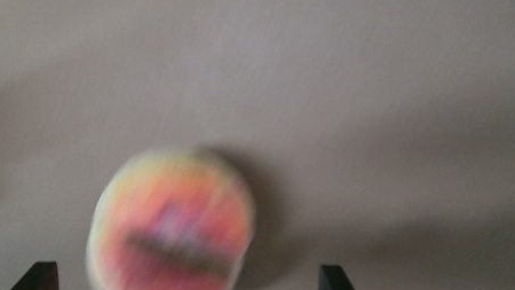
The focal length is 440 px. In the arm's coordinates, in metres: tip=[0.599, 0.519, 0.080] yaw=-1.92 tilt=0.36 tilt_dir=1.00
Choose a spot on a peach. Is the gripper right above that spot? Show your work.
Peach: at (171, 236)
Going straight down, the gripper lands at: (241, 228)
Offset right in the image: about -0.028 m
Offset up in the image: about 0.001 m
Image right, in the arm's axes = (cos(yaw), sin(yaw)) = (cos(-1.92), sin(-1.92)) = (-0.342, -0.940)
Image up, in the arm's axes = (-sin(yaw), cos(yaw)) = (0.940, -0.342)
Move = offset right * image right + offset up * image up = -0.028 * (-0.342, -0.940) + 0.001 * (0.940, -0.342) = (0.011, 0.026) m
Goal = tip + move = (0.599, 0.519) + (0.011, 0.026) = (0.610, 0.545) m
Distance to move = sqrt(0.011^2 + 0.026^2) = 0.028 m
Lined up (within 0.02 m)? 0.028 >= 0.02, so no
